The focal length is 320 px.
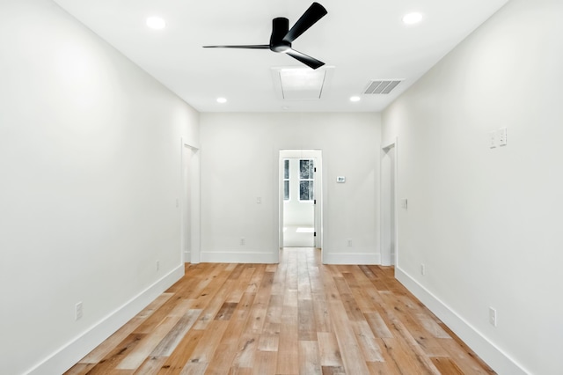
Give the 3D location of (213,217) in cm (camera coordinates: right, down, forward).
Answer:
(-119, 53, 565)

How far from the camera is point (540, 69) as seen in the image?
6.36 ft

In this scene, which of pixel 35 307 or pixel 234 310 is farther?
pixel 234 310

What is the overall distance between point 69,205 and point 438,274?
3.41 meters

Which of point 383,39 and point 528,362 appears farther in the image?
point 383,39

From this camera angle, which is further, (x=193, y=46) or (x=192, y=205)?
(x=192, y=205)

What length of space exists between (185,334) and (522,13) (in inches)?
138

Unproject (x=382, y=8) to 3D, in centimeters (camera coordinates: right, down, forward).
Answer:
(72, -128, 231)

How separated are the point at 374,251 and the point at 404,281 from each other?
1.23 m

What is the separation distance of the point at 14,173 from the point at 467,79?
338 centimetres

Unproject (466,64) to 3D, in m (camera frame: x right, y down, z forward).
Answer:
(1.58, -1.05, 2.77)

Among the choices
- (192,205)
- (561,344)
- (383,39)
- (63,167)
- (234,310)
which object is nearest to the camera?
(561,344)

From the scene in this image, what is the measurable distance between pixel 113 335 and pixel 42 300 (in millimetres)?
927

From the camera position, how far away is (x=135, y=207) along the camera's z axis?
335cm

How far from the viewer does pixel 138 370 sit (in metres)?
2.32

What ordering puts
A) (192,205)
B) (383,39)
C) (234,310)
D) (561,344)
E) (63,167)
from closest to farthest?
(561,344) → (63,167) → (383,39) → (234,310) → (192,205)

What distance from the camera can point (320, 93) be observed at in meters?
4.41

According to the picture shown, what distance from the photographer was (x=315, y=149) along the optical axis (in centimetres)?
561

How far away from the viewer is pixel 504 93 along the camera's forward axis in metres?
2.27

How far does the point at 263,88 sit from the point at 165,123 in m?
1.33

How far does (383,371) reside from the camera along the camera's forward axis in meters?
2.30

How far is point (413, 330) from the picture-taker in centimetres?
298

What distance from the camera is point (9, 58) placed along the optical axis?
1.89 meters
